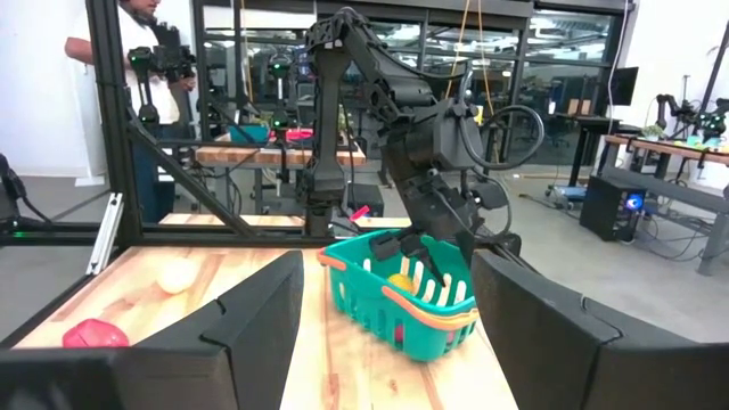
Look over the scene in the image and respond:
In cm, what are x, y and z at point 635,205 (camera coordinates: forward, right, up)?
(317.7, 234.5, -1.7)

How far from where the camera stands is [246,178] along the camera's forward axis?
263.4 centimetres

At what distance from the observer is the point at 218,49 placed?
353.9cm

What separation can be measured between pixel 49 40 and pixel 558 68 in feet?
18.408

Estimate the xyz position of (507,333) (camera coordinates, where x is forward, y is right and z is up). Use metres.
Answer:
(0.087, 0.034, -0.031)

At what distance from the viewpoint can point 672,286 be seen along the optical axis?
2.550 m

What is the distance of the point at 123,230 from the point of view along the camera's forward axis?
695 millimetres

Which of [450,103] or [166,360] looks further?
[450,103]

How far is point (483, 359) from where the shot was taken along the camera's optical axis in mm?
466

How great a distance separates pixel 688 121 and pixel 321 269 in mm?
3801

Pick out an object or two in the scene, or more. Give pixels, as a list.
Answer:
- person (134, 42)

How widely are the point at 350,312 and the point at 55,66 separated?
4416 millimetres

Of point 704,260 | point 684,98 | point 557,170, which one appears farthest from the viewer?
point 557,170

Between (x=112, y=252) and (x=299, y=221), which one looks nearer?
(x=112, y=252)

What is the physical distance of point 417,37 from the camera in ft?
14.940

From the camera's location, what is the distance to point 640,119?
11.769ft

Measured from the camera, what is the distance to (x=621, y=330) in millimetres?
62

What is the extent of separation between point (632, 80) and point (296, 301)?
442.6 cm
